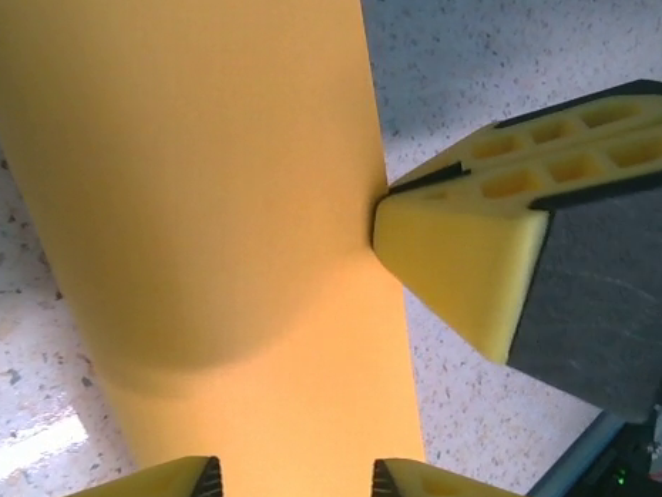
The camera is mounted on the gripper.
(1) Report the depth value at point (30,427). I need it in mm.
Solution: approximately 121 millimeters
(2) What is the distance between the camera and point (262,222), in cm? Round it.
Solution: approximately 11 centimeters
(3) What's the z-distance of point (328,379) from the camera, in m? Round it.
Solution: approximately 0.13 meters
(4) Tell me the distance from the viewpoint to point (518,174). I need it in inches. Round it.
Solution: approximately 5 inches
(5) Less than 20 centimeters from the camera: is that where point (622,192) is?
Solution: yep
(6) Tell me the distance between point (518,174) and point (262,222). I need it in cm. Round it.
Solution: approximately 5 centimeters
